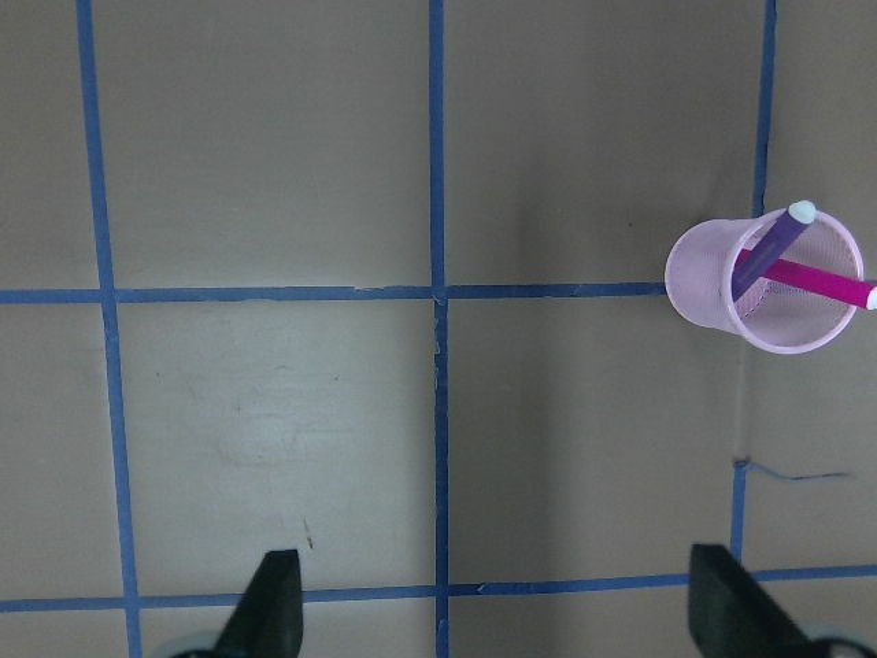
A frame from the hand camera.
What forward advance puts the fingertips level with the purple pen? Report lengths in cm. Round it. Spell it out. twenty-two centimetres
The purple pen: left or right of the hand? right
